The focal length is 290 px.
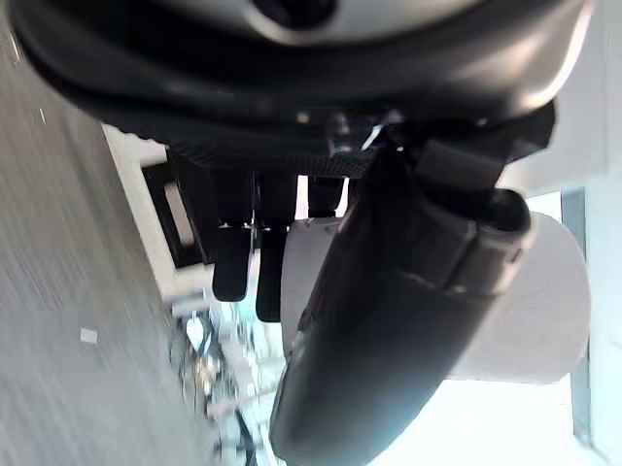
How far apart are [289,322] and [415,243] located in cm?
7.5

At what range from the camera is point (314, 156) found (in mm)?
63

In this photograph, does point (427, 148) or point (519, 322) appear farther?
point (519, 322)

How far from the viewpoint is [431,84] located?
0.143ft

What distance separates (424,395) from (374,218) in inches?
1.71

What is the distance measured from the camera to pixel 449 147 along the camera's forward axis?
0.049 metres

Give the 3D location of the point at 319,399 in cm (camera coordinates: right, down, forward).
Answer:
(-0.1, 3.7, 7.1)

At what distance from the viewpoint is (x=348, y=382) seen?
0.220ft

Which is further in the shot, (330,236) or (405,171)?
(330,236)

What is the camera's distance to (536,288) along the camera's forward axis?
0.346ft

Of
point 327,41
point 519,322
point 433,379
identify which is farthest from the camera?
point 519,322

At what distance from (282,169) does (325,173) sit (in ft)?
0.040

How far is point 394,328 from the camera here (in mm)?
59

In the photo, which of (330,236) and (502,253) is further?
(330,236)

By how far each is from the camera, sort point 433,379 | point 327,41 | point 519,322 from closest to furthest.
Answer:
point 327,41
point 433,379
point 519,322

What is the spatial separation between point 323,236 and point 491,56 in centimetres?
9.2

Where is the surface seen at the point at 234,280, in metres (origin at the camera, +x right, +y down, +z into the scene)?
(-0.045, 0.018, 0.150)

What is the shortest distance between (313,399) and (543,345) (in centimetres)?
8.9

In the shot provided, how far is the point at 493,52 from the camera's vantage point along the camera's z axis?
40 millimetres

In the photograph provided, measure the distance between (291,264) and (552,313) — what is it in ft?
0.320

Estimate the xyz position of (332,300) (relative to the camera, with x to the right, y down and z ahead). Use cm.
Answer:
(0.2, 1.2, 6.3)

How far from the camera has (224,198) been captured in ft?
0.436

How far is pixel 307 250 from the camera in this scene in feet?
0.404
